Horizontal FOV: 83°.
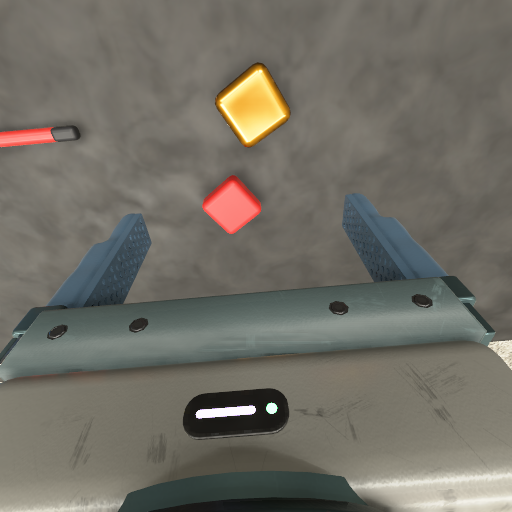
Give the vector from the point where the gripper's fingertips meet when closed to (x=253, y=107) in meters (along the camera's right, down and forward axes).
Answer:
(0.004, -0.099, 0.068)

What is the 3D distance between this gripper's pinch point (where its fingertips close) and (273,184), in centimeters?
13.9

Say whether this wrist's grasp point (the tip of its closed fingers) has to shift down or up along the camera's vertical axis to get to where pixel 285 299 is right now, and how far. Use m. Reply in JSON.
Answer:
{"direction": "down", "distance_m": 0.032}

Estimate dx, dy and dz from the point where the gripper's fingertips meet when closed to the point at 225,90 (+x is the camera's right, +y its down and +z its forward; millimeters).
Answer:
(-18, -110, 64)

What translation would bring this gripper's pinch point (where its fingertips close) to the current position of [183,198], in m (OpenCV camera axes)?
(-0.068, -0.038, 0.132)

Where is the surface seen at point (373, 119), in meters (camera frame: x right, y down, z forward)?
(0.106, -0.123, 0.258)

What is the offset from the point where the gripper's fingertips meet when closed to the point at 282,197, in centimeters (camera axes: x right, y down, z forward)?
(3.4, -4.0, 13.6)

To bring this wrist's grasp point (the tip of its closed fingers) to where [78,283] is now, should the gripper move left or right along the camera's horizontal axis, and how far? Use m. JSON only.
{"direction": "left", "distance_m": 0.061}

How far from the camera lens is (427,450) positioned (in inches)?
1.77

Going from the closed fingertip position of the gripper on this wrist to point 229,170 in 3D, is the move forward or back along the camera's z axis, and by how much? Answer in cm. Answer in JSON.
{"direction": "forward", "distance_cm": 11.7}

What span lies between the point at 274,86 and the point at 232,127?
4.5cm

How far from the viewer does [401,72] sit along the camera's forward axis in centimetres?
23.8

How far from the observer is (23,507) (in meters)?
0.04

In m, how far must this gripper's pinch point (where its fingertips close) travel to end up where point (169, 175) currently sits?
0.15

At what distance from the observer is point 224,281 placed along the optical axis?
36.0 centimetres

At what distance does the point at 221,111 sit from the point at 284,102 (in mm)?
52

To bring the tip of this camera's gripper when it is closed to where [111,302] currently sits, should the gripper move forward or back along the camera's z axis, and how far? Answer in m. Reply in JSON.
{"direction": "back", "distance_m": 0.044}

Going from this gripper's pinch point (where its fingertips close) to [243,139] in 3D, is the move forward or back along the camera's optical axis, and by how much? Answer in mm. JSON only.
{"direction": "forward", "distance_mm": 83}

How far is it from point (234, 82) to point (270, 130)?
0.04m

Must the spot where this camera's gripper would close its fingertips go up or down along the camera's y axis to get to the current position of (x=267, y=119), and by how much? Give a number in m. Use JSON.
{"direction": "up", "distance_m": 0.092}
